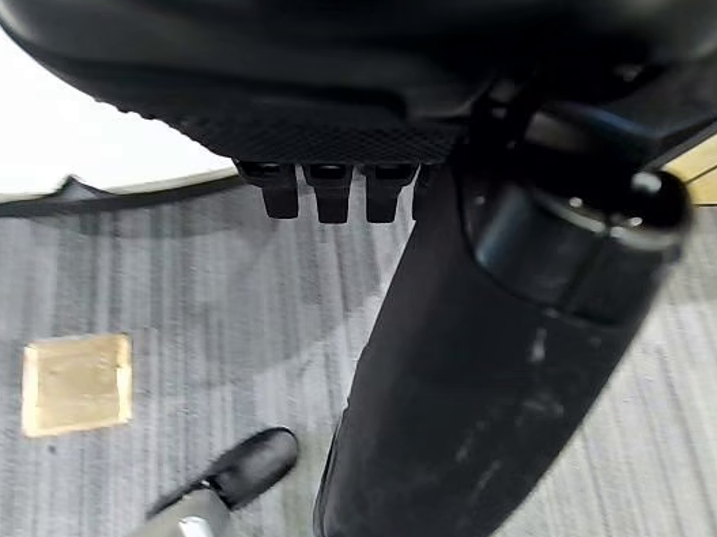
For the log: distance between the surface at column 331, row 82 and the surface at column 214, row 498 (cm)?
60.7 centimetres

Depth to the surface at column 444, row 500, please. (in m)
0.066 metres

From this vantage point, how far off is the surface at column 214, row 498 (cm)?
53.2 centimetres

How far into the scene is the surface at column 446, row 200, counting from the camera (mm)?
52 millimetres

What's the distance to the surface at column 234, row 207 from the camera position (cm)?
67.7 centimetres

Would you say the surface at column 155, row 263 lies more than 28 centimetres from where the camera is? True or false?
True

